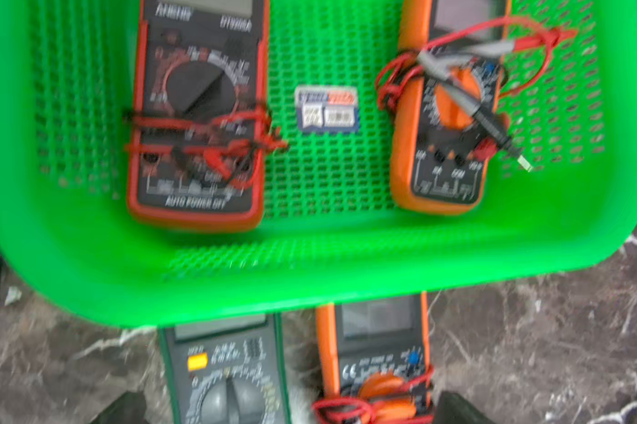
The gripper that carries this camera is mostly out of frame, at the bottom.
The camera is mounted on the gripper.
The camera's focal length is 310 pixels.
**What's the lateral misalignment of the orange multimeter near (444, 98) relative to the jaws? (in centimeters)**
Right: 11.8 cm

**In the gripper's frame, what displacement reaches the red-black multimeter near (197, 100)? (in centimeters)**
Left: 5.8 cm, up: 7.2 cm, forward: 14.9 cm

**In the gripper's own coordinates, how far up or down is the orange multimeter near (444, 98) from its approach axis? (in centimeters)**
Up: 7.0 cm

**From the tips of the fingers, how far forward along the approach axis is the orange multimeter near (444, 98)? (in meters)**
Approx. 0.187 m

